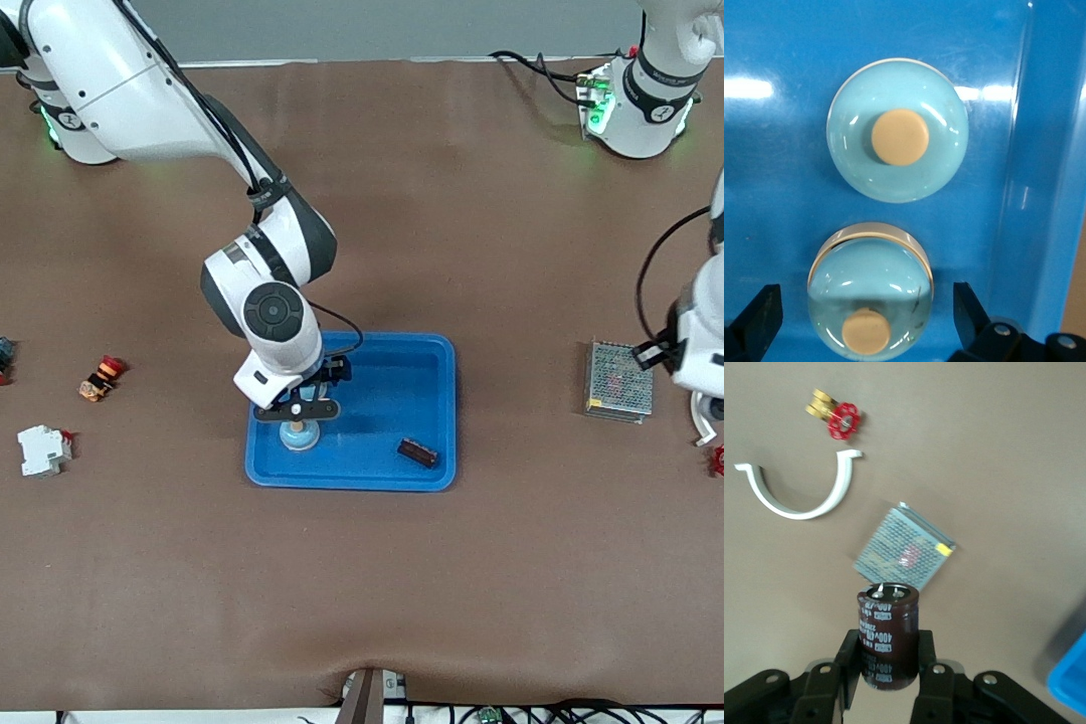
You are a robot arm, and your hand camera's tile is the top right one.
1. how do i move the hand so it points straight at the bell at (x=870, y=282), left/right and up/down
right by 0.00 m, up by 0.02 m
